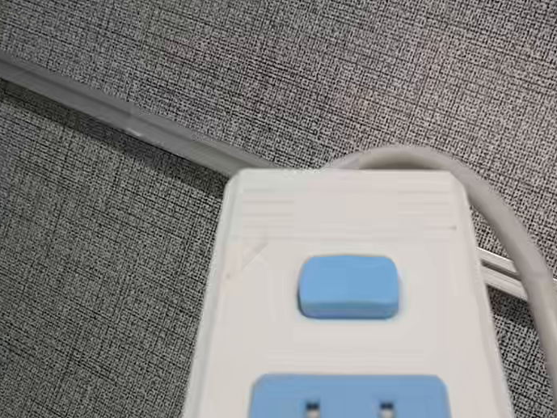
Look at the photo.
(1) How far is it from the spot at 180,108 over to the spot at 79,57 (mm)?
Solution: Approximately 164 mm
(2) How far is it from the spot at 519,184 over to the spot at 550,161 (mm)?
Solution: Approximately 36 mm
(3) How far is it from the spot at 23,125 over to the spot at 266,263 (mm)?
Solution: Approximately 755 mm
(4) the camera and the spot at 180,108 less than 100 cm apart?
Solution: Yes
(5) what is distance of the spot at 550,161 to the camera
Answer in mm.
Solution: Approximately 526 mm
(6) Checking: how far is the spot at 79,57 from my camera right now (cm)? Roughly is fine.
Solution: Approximately 77 cm
